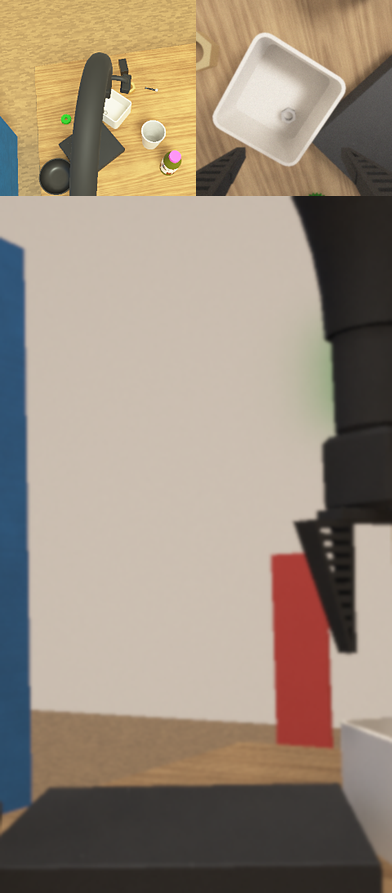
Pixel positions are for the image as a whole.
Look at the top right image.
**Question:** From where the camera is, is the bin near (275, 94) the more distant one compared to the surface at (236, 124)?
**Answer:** Yep.

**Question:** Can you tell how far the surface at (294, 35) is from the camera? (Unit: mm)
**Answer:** 198 millimeters.

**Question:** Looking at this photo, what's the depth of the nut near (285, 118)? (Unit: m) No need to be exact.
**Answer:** 0.21 meters.

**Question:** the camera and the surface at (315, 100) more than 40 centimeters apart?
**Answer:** Nope.

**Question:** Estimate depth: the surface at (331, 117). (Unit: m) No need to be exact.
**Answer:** 0.19 meters.

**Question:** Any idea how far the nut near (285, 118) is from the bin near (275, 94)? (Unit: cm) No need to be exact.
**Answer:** 3 centimeters.

